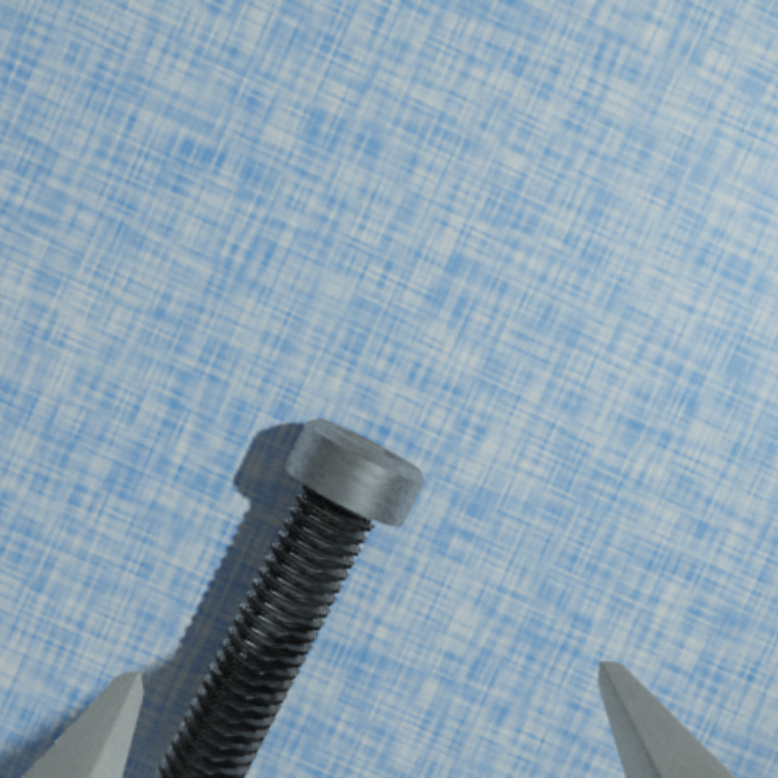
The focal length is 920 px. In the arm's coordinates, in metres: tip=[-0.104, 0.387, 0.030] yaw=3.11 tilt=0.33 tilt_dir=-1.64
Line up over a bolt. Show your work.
Bolt: at (290, 597)
Spot straight below the gripper: (363, 546)
Gap right in the image ≈ -0.017 m
Gap up in the image ≈ -0.006 m
Image right, in the arm's axes = (cos(yaw), sin(yaw)) = (cos(3.11), sin(3.11)) = (-1.000, 0.032)
Image up, in the arm's axes = (-sin(yaw), cos(yaw)) = (-0.032, -1.000)
Move = gap right · image right + gap up · image up = -0.017 · (-1.000, 0.032) + (-0.006) · (-0.032, -1.000) = (0.017, 0.005) m
Target = tip + move = (-0.104, 0.387) + (0.017, 0.005) = (-0.087, 0.392) m
Distance to move = √(0.017² + 0.005²) = 0.018 m
Lined up to begin with (within 0.02 m)? 0.018 < 0.02, so yes
